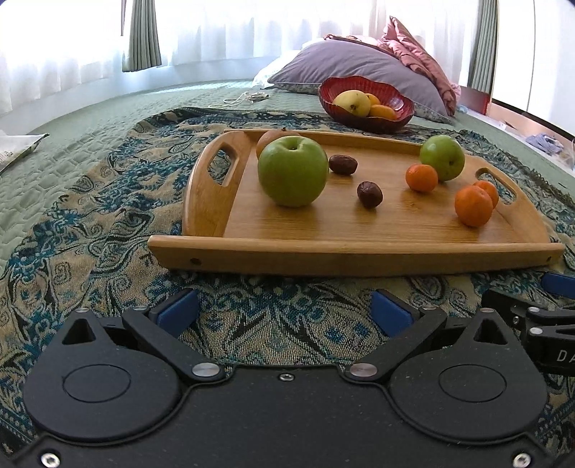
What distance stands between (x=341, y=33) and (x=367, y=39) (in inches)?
13.39

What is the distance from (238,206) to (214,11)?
1638 millimetres

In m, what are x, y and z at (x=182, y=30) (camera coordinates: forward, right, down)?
(1.233, -0.640, -1.212)

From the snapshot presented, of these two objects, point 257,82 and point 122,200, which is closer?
point 122,200

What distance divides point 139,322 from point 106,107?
4.163ft

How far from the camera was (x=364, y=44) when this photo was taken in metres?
0.907

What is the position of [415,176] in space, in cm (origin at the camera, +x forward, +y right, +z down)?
(25.0, 13.2, -5.2)

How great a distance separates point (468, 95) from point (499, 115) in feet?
0.943

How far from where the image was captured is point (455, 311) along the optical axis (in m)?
0.143

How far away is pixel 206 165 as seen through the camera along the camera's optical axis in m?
0.221

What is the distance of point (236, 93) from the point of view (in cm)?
87.9

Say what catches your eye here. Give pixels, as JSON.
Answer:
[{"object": "matt quilted bedspread", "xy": [89, 118]}]

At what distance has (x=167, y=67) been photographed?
139.3cm

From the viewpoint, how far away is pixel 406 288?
16.0 cm

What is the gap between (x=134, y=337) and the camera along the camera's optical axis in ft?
0.253

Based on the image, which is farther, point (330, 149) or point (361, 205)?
point (330, 149)

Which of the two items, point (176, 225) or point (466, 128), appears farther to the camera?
point (466, 128)

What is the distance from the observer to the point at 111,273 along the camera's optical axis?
0.149m
